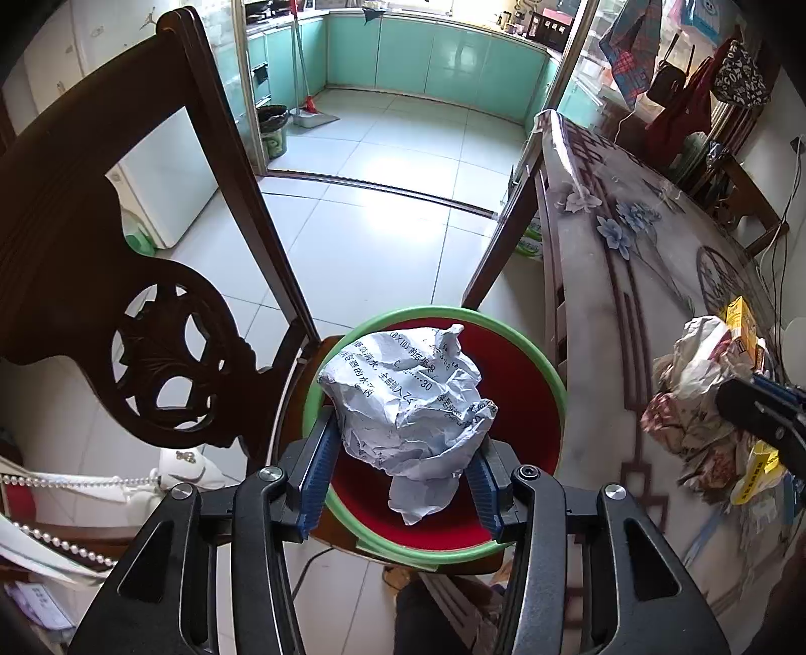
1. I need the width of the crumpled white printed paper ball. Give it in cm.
4.9cm
